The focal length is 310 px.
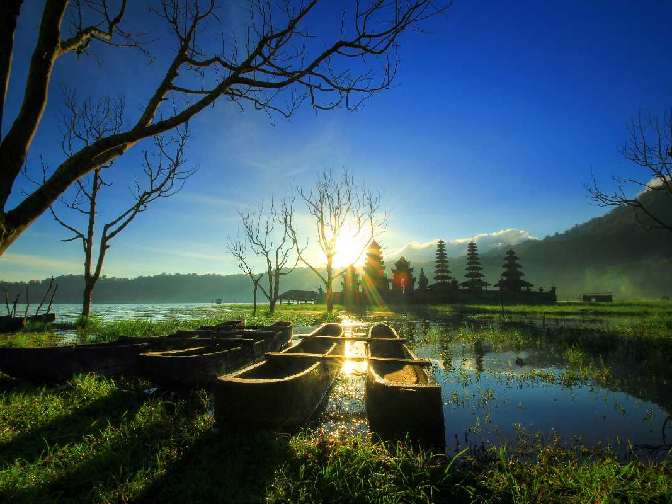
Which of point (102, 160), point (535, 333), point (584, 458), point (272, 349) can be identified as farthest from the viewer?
point (535, 333)

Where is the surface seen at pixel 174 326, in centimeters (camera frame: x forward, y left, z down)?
(1449, 765, 353)

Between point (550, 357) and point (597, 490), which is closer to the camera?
point (597, 490)

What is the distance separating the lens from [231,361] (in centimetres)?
610

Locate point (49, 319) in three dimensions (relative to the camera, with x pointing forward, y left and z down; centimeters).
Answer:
(1592, 1497, 352)

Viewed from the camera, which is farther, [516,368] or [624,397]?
[516,368]

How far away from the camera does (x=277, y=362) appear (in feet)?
20.6

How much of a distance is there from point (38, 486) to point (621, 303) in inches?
1999

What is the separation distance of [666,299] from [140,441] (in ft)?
232

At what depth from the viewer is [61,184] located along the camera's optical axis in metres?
5.80

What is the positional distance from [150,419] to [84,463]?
1139 millimetres

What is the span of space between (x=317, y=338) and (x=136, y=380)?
419 centimetres

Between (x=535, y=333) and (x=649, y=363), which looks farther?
(x=535, y=333)

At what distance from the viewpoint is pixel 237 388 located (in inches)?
153

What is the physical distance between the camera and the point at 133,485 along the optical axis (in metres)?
2.74

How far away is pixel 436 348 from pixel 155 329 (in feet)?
36.3

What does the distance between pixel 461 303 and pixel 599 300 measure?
29.8 m

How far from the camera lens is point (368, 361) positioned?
5.31 m

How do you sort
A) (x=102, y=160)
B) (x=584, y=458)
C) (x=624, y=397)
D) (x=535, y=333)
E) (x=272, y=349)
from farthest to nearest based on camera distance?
(x=535, y=333)
(x=272, y=349)
(x=102, y=160)
(x=624, y=397)
(x=584, y=458)

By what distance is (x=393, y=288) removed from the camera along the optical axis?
45062 millimetres

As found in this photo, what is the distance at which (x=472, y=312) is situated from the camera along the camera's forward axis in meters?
26.3

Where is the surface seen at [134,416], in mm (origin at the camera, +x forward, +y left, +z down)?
(4274, 2814, 2291)

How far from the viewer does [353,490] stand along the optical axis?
9.14 feet
